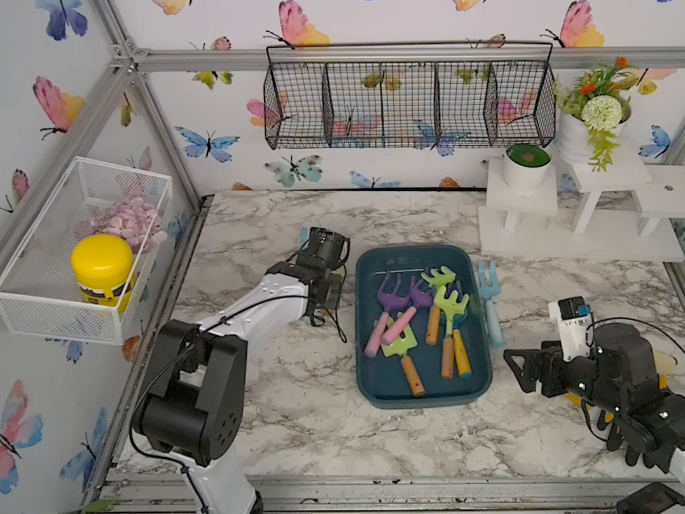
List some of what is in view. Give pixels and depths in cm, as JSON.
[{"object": "teal plastic storage box", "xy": [384, 382], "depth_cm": 91.6}, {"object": "purple fork pink handle", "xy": [388, 301], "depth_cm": 103.4}, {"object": "white tiered plant stand", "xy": [614, 214], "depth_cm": 121.5}, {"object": "purple rake pink handle", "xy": [420, 296], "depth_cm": 103.9}, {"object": "teal rake yellow handle", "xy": [463, 365], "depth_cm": 92.8}, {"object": "small white pot", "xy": [528, 163], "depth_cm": 97.3}]
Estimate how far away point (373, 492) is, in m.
0.822
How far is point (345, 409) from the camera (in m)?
0.892
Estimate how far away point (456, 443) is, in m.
0.855
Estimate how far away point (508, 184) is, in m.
1.033
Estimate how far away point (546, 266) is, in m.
1.106
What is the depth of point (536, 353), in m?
0.703
